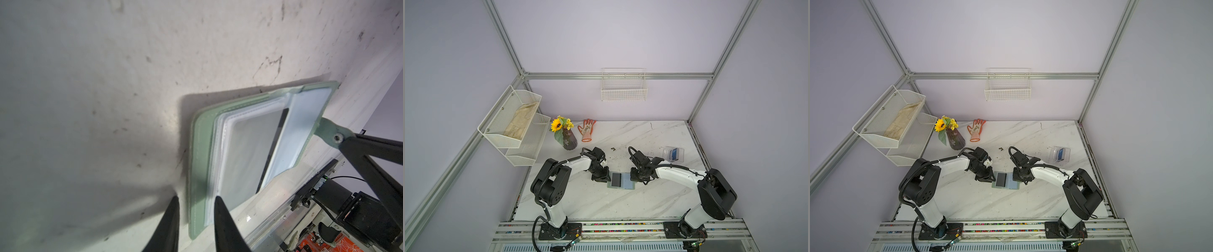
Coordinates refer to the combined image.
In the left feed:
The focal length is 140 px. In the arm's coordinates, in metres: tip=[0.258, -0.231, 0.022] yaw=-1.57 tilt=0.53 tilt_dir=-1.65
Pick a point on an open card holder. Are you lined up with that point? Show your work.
Open card holder: at (250, 152)
Spot straight below the gripper: (196, 198)
Gap right in the picture ≈ 0.049 m
Gap up in the picture ≈ 0.018 m
Picture right, in the arm's axes = (cos(yaw), sin(yaw)) = (cos(-1.57), sin(-1.57)) = (0.001, -1.000)
Picture up, in the arm's axes = (-sin(yaw), cos(yaw)) = (1.000, 0.001)
Move = gap right × picture right + gap up × picture up = 0.049 × (0.001, -1.000) + 0.018 × (1.000, 0.001) = (0.018, -0.049) m
New position = tip + move = (0.258, -0.231) + (0.018, -0.049) = (0.276, -0.280) m
Distance to move = √(0.018² + (-0.049)²) = 0.052 m
Lined up (within 0.02 m)? 0.052 ≥ 0.02, so no
